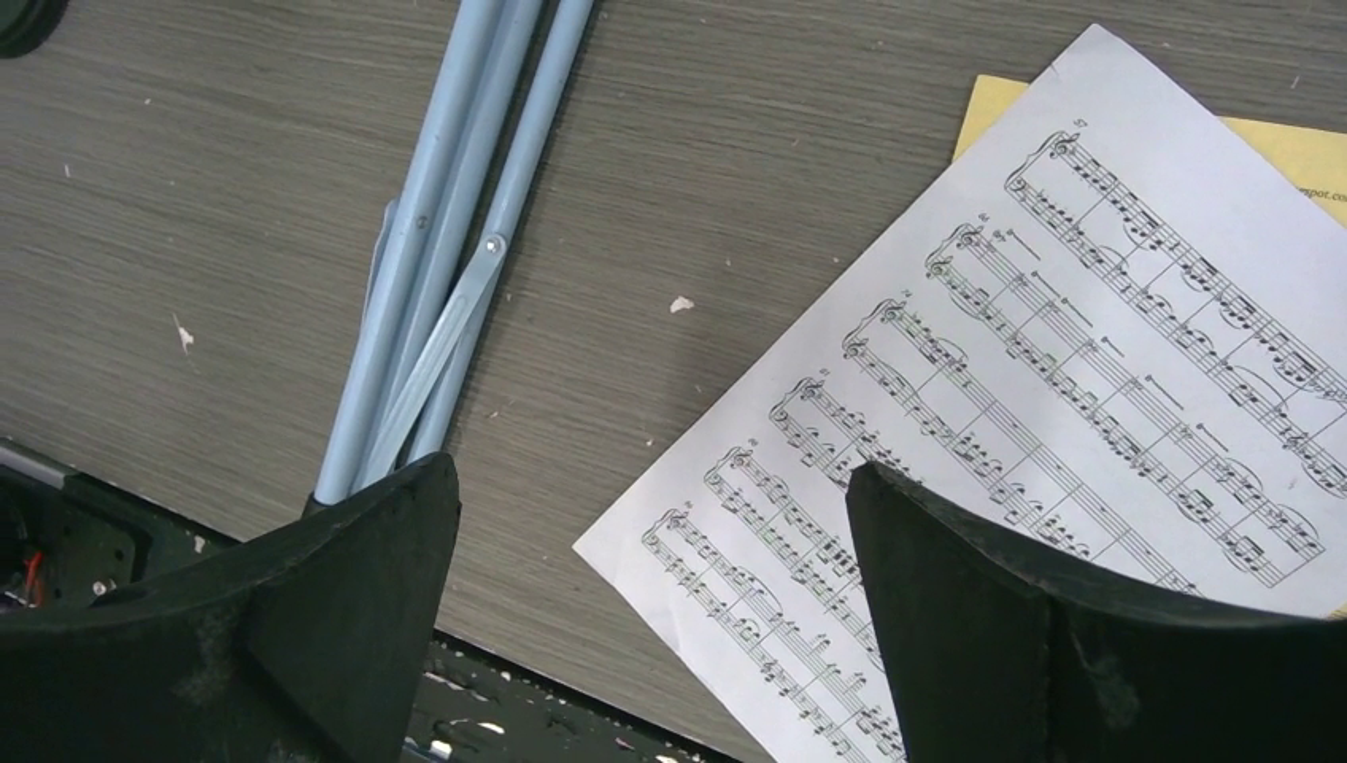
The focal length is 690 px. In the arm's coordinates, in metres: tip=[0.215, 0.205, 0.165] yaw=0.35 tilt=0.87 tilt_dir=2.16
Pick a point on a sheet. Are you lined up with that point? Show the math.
Sheet: at (1080, 364)
Spot straight below the gripper: (750, 418)
Error right in the image ≈ 0.127 m
Error up in the image ≈ 0.023 m
Image right, in the arm's axes = (cos(yaw), sin(yaw)) = (cos(0.35), sin(0.35)) = (0.939, 0.343)
Image up, in the arm's axes = (-sin(yaw), cos(yaw)) = (-0.343, 0.939)
Move = error right × image right + error up × image up = 0.127 × (0.939, 0.343) + 0.023 × (-0.343, 0.939) = (0.111, 0.065) m
New position = tip + move = (0.215, 0.205) + (0.111, 0.065) = (0.326, 0.270) m
Distance to move = √(0.111² + 0.065²) = 0.129 m
Lined up (within 0.02 m)? 0.129 ≥ 0.02, so no
